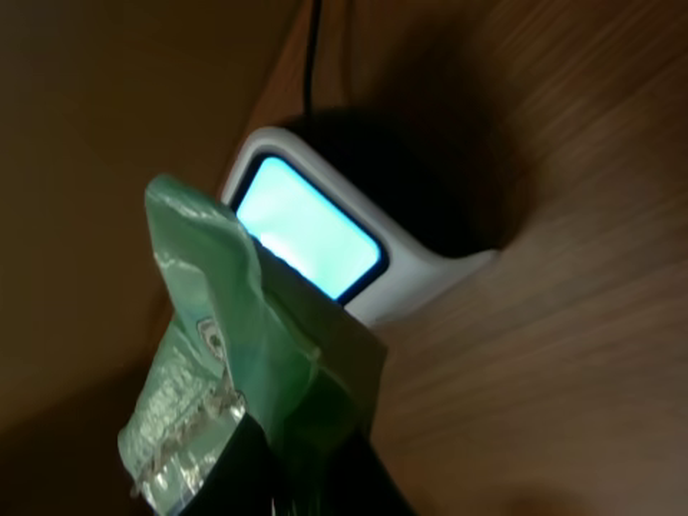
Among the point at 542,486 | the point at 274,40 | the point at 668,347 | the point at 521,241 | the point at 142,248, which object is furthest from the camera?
the point at 142,248

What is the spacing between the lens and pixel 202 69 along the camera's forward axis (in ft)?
0.955

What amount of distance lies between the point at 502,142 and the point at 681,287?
0.307 ft

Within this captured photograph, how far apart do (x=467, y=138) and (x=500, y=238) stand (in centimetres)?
5.3

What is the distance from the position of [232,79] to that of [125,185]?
11.9 centimetres

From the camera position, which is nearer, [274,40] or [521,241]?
[521,241]

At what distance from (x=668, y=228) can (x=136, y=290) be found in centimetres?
49.1

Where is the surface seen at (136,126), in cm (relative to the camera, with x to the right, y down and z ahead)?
(-13.9, -8.8, 30.0)

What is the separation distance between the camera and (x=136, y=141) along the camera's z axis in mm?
312

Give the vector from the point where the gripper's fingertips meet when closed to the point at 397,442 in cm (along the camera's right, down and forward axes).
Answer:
(4.9, 10.8, 27.0)

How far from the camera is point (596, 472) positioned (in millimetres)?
251

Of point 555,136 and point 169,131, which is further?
point 169,131

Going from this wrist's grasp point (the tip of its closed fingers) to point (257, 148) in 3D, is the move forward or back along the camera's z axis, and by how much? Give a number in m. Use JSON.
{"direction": "forward", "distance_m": 0.116}

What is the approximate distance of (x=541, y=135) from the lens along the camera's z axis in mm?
212

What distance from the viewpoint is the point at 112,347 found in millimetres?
621

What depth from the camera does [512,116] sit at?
0.715 feet

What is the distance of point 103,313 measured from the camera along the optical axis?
518 mm

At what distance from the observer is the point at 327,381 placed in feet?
0.270

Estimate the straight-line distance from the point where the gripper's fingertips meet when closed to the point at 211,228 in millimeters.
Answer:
45

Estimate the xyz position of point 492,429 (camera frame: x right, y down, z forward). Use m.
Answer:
(0.089, 0.104, 0.291)

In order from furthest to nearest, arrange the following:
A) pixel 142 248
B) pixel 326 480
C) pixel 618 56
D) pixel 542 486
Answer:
pixel 142 248 → pixel 542 486 → pixel 618 56 → pixel 326 480

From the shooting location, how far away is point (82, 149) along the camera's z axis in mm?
288

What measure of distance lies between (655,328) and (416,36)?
0.567 ft

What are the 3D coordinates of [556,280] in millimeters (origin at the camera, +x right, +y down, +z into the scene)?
(100, 11, 230)

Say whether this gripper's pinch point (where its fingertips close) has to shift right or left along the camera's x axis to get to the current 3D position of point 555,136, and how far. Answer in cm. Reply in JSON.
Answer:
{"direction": "right", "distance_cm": 9.9}

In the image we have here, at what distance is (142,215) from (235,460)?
373mm

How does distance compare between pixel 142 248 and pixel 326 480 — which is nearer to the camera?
pixel 326 480
